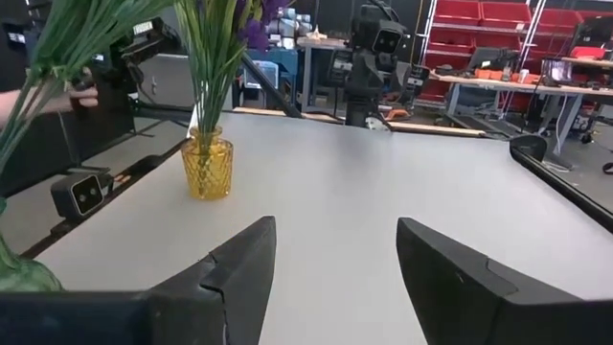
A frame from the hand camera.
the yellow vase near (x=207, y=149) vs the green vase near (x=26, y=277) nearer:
the green vase
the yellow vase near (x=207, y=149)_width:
6.6 cm
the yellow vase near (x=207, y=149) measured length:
9.6 cm
